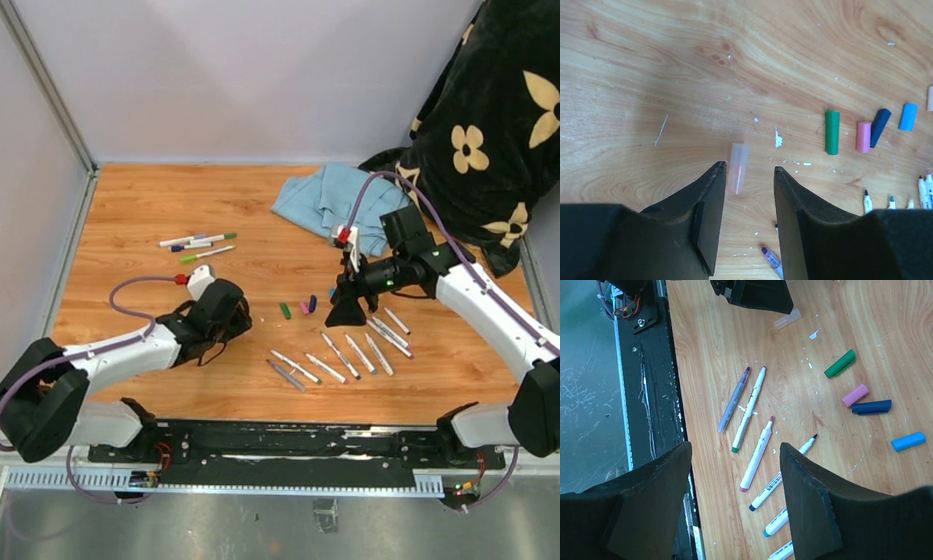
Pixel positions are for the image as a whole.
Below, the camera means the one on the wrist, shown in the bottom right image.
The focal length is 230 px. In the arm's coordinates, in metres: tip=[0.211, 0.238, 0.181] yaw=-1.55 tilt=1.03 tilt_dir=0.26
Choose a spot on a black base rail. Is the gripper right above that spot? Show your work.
Black base rail: at (647, 397)
Spot straight below the gripper: (785, 447)
Gap right in the image ≈ -0.247 m
Gap up in the image ≈ 0.088 m
Image right, in the arm's axes = (cos(yaw), sin(yaw)) = (cos(-1.55), sin(-1.55)) = (0.021, -1.000)
Image up, in the arm's axes = (-sin(yaw), cos(yaw)) = (1.000, 0.021)
Move = gap right × image right + gap up × image up = -0.247 × (0.021, -1.000) + 0.088 × (1.000, 0.021) = (0.083, 0.249) m
New position = tip + move = (0.211, 0.238) + (0.083, 0.249) = (0.294, 0.487) m
Length of the move = √(0.083² + 0.249²) = 0.262 m
Lined up (within 0.02 m)? 0.262 ≥ 0.02, so no
